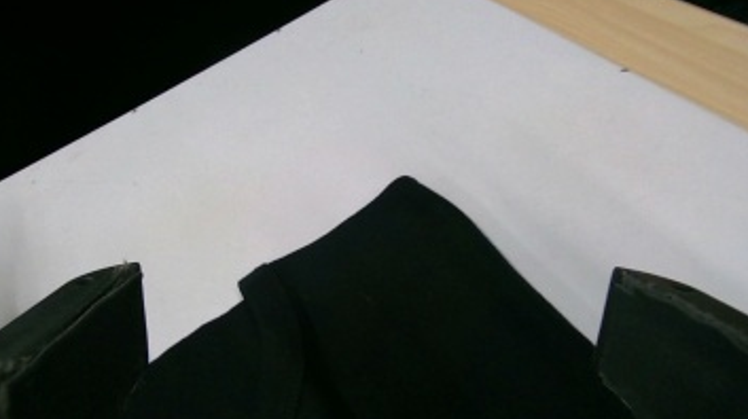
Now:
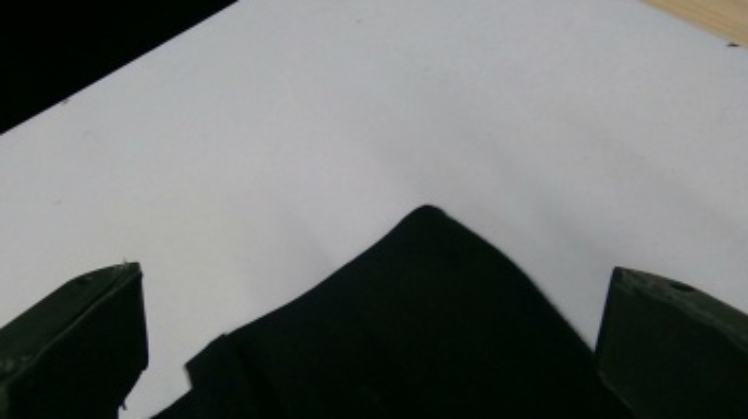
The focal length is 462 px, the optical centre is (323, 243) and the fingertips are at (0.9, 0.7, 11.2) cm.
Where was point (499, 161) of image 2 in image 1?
[459, 150]
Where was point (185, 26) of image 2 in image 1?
[225, 54]
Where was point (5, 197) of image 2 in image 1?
[93, 181]
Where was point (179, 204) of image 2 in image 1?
[227, 183]
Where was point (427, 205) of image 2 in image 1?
[405, 176]
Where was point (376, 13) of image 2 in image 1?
[374, 46]
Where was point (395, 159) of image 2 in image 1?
[385, 148]
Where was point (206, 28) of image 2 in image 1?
[243, 56]
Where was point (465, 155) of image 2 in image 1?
[435, 145]
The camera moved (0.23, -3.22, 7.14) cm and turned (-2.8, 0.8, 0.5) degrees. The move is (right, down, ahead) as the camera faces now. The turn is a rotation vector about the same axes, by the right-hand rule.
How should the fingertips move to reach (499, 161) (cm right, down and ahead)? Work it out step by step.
Same point in image 1: (459, 150)
Lens distortion: small
With the camera's turn undone = (459, 150) rotated by (2.8, -0.8, -0.5) degrees = (453, 126)
Shift in x = 453 - 499 = -46 px
Pixels from centre = 453 - 323 = 130 px
Depth = (focal length * move right - pixels from centre * move ahead) / shift = (462 * 0.23 - 130 * 7.14) / (-46) = (106.26 - 928.2) / (-46) = -821.94 / (-46) = 17.9 cm
Right of the camera = (x - centre x) * depth / focal length = (499 - 323) * 17.9 / 462 = 6.8 cm
Down from the camera = (y - centre y) * depth / focal length = (161 - 243) * 17.9 / 462 = -3.2 cm
Offset = (right, down, depth) - fingertips = (6.8, -3.2, 17.9) - (0.9, 0.7, 11.2) = (5.9, -3.9, 6.7) cm
Would the fingertips close on that exact spot? no
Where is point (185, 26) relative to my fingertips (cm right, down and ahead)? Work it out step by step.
Same point in image 1: (225, 54)
Lens distortion: small
With the camera's turn undone = (225, 54) rotated by (2.8, -0.8, -0.5) degrees = (214, 27)
Shift in x = 214 - 185 = 29 px
Pixels from centre = 214 - 323 = -109 px
Depth = (focal length * move right - pixels from centre * move ahead) / shift = (462 * 0.23 - (-109) * 7.14) / 29 = (106.26 - (-778.26)) / 29 = 884.52 / 29 = 30.5 cm
Right of the camera = (x - centre x) * depth / focal length = (185 - 323) * 30.5 / 462 = -9.1 cm
Down from the camera = (y - centre y) * depth / focal length = (26 - 243) * 30.5 / 462 = -14.3 cm
Offset = (right, down, depth) - fingertips = (-9.1, -14.3, 30.5) - (0.9, 0.7, 11.2) = (-10.0, -15.0, 19.3) cm
Would the fingertips close on that exact spot? no
